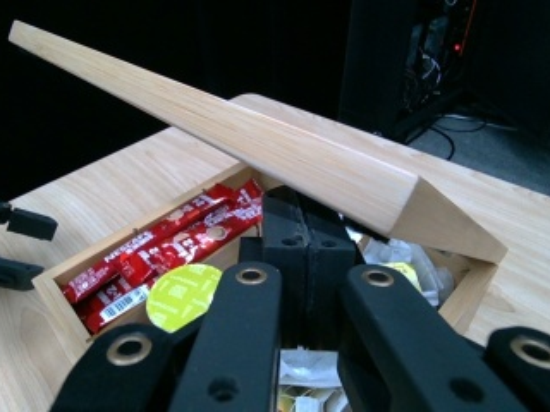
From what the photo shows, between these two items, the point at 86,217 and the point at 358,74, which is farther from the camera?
the point at 358,74

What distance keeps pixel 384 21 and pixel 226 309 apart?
1.585m

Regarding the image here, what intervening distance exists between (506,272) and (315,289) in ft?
1.073

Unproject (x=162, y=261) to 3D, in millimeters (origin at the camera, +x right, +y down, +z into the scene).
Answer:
(-79, 39, 260)

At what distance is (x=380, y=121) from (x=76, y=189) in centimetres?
141.1

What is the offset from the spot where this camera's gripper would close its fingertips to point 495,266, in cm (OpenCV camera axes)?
(14.1, 3.4, 13.9)

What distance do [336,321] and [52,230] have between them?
35.1 centimetres

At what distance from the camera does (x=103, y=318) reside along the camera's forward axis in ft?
0.755

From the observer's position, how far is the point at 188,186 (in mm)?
461

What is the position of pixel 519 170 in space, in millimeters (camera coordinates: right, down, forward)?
(993, -143, 1542)

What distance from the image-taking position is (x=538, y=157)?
1609mm

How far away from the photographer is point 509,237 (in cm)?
37.1

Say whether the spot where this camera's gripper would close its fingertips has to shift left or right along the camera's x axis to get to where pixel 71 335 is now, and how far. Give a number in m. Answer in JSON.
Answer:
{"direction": "left", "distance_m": 0.131}

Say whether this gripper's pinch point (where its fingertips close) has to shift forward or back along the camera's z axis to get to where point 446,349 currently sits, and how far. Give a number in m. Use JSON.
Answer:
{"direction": "back", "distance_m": 0.058}

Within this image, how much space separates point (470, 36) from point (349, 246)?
6.821ft

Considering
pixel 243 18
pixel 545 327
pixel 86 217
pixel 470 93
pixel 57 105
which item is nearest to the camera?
pixel 545 327

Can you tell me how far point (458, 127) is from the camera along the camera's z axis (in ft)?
6.002

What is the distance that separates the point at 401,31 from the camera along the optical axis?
1.390 meters

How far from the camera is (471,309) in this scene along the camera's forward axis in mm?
250

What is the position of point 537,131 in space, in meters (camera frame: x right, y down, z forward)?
(1.029, -0.294, 1.493)

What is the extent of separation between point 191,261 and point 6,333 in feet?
0.643

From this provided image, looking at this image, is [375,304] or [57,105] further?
[57,105]

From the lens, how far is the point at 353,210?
0.077 m

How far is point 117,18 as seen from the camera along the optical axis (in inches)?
36.77

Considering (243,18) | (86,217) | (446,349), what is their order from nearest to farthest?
1. (446,349)
2. (86,217)
3. (243,18)

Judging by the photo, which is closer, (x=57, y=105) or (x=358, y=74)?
(x=57, y=105)

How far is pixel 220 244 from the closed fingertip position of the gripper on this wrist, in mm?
171
